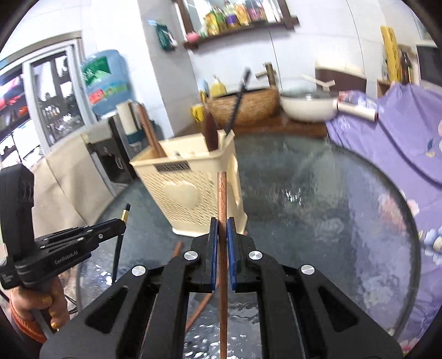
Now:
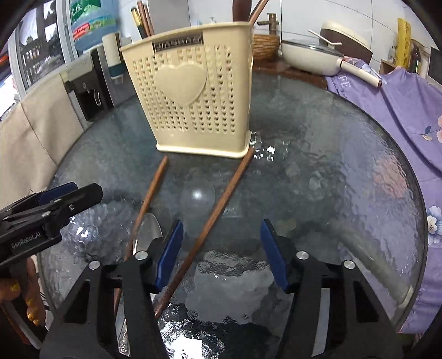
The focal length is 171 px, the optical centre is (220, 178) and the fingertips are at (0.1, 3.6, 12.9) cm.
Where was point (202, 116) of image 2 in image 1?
[202, 214]
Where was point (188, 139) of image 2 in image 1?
[196, 228]
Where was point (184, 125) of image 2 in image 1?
[191, 219]
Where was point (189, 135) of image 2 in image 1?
[196, 226]
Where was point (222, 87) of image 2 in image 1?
[211, 198]
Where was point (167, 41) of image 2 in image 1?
[165, 166]
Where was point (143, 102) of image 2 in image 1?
[157, 202]
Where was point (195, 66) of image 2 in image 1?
[189, 185]
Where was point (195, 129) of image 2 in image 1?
[199, 223]
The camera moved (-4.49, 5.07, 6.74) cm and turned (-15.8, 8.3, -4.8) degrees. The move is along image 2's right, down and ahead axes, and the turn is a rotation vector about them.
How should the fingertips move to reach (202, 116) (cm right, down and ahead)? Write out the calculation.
In image 1: (202, 214)
Lens distortion: too large to triangulate
Depth by eye: about 17.9 cm
Right of the camera: about -2.1 cm
Down from the camera: about -6.9 cm
From the fingertips = (right, down, depth) - fingertips = (-2.1, -6.9, 17.9) - (0.1, 3.6, 12.9) = (-2.2, -10.5, 5.0) cm
Would the fingertips close on that exact spot? no
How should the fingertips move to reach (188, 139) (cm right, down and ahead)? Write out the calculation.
In image 1: (196, 228)
Lens distortion: too large to triangulate
Depth by eye: about 21.3 cm
Right of the camera: about -4.1 cm
Down from the camera: about -5.1 cm
From the fingertips = (right, down, depth) - fingertips = (-4.1, -5.1, 21.3) - (0.1, 3.6, 12.9) = (-4.2, -8.7, 8.4) cm
Would the fingertips close on that exact spot? no
